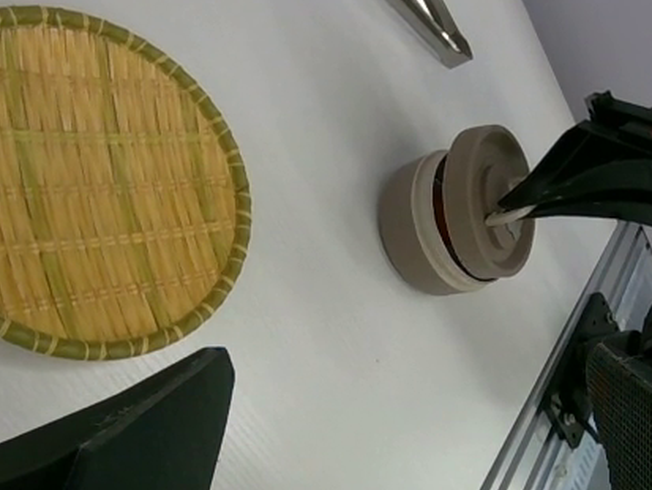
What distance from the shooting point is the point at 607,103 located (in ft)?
1.366

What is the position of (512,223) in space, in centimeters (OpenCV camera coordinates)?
(14.6, -1.7, 47.1)

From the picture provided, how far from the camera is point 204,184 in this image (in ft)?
1.230

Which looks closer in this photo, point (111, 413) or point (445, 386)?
point (111, 413)

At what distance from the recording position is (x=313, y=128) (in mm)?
463

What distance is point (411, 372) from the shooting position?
0.476m

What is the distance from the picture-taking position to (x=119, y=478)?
0.317 feet

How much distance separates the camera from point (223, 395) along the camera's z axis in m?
0.146

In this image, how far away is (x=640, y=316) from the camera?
795 mm

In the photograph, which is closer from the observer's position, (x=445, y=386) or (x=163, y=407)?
(x=163, y=407)

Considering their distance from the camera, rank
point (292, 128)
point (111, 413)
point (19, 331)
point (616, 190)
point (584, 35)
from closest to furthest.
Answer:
point (111, 413) < point (19, 331) < point (616, 190) < point (292, 128) < point (584, 35)

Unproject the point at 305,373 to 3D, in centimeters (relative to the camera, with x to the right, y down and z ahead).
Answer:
(-1.3, 8.6, 40.9)

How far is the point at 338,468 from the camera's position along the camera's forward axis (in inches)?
16.13

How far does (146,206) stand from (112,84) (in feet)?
0.220

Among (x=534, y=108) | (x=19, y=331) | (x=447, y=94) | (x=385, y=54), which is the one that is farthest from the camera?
(x=534, y=108)

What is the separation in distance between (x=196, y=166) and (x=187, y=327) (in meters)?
0.097

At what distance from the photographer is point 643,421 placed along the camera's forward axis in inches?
4.13

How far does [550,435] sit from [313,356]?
12.27 inches

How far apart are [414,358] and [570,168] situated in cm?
18.7

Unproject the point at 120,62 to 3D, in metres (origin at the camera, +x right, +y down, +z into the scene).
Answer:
(-0.110, -0.098, 0.355)

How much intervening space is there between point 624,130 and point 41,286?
13.78 inches

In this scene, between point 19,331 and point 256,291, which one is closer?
point 19,331

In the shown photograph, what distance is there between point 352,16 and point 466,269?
231mm
